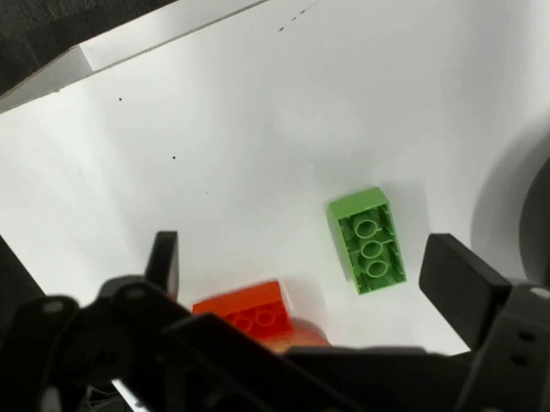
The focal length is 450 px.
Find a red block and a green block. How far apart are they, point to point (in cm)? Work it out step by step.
Red block: pixel (251, 308), depth ~ 30.3 cm
Green block: pixel (358, 213), depth ~ 26.5 cm
Gap across the image ~ 8.7 cm
Depth gap = 30.3 - 26.5 = 3.8 cm
Total distance = sqrt(gap across the image**2 + depth gap**2) = sqrt(8.7**2 + 3.8**2) = 9.5 cm
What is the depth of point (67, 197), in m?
0.284
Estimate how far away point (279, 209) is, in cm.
28.9
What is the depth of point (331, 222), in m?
0.294
